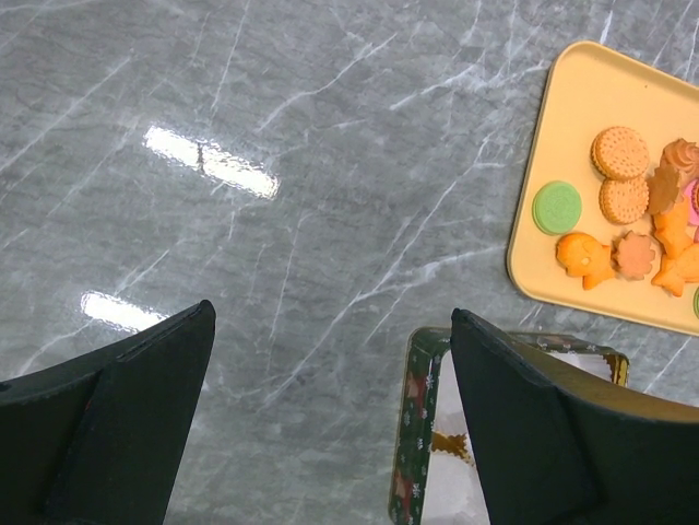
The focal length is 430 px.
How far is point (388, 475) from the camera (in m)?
0.355
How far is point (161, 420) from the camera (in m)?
0.109
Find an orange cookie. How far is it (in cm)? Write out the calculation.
Location: (623, 197)
Endpoints: (624, 182), (624, 223)
Size in pixels = 223 - 182 = 41 px
Real size: about 3.7 cm
Distance = focal length * real size / size in pixels = 430 * 3.7 / 41 = 38.8 cm
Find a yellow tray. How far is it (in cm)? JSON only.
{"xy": [597, 88], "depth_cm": 37.5}
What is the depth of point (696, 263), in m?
0.395
